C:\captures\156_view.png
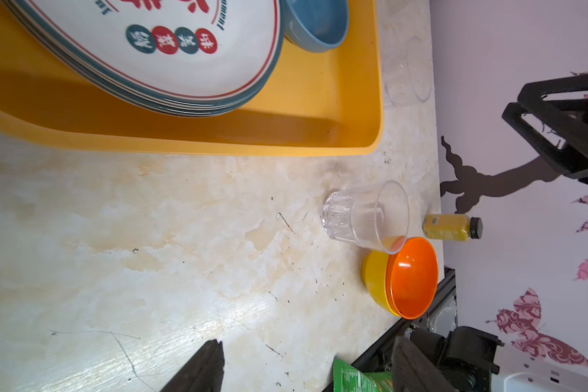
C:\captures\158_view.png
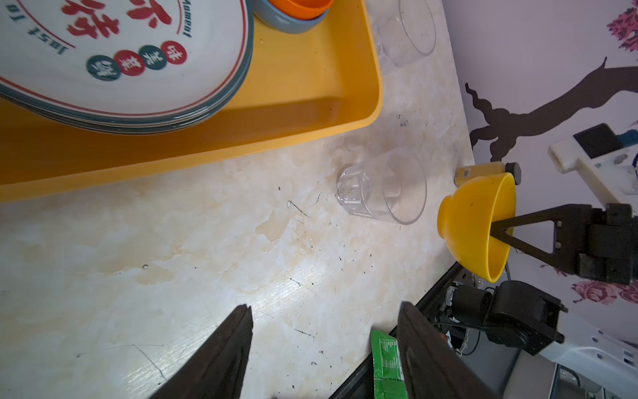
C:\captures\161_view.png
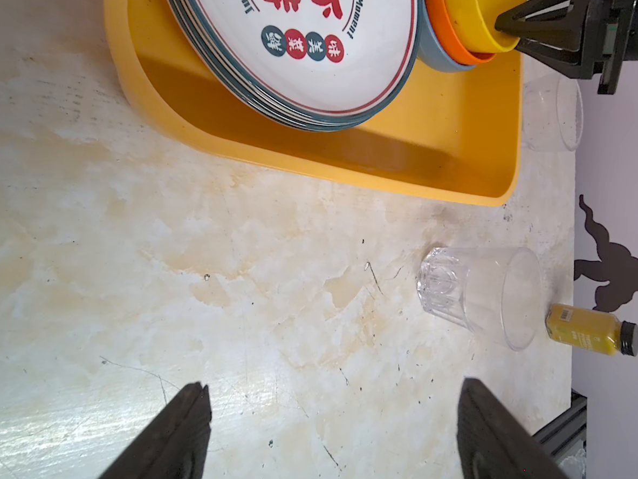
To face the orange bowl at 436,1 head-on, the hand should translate 9.1 cm to the right and 8.9 cm up.
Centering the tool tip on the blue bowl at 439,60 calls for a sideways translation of 10.6 cm to the right.
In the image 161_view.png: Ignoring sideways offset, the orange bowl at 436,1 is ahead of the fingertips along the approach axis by 26.4 cm.
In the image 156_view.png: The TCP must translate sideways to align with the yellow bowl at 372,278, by 10.5 cm to the right.
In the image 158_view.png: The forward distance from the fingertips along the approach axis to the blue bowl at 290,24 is 23.1 cm.
